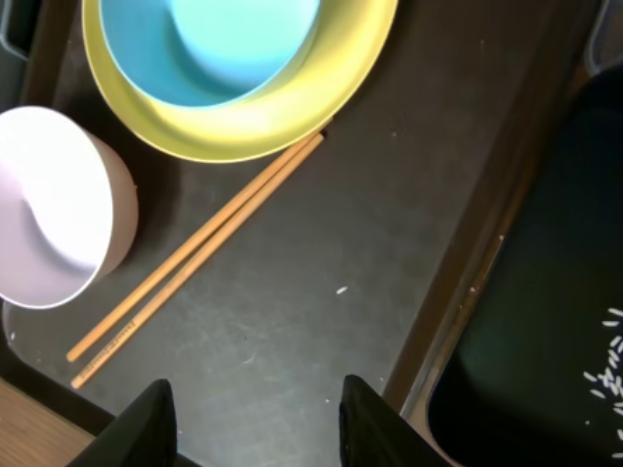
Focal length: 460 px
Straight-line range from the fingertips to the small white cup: 265 mm.
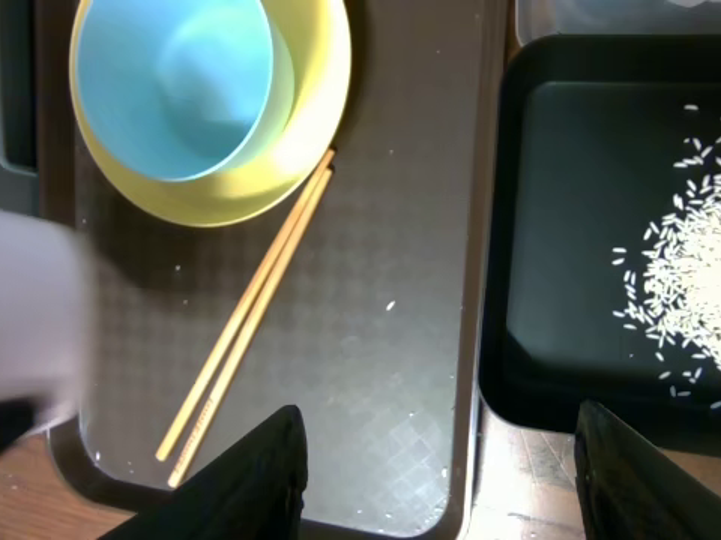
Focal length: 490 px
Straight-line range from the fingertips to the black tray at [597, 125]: 212 mm.
